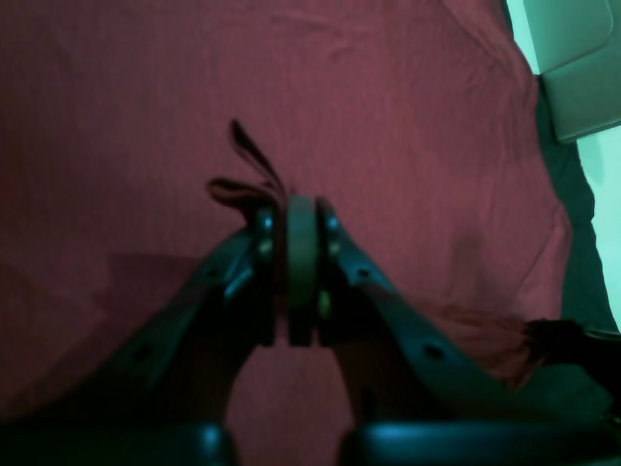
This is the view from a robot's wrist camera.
Report the point-to-point distance between the surface at (605, 113) and the T-shirt at (66, 162).
A: 119.8 inches
B: 25.1 inches
C: 54.9 inches
Answer: B
Checking: how far is the T-shirt at (66, 162) from my camera right now?
A: 24.2 inches
B: 16.5 inches
C: 7.7 inches
D: 11.3 inches
Answer: C
the surface at (605, 113) vs the surface at (129, 125), which is further away
A: the surface at (129, 125)
B: the surface at (605, 113)
Answer: B
Okay, the surface at (468, 78) versus the surface at (23, 170): which one's closer to the camera?
A: the surface at (468, 78)
B: the surface at (23, 170)
Answer: B
Where along the depth axis is the surface at (593, 222), counting from the camera?
A: 22.4 inches
B: 10.7 inches
C: 46.9 inches
D: 98.0 inches
Answer: A
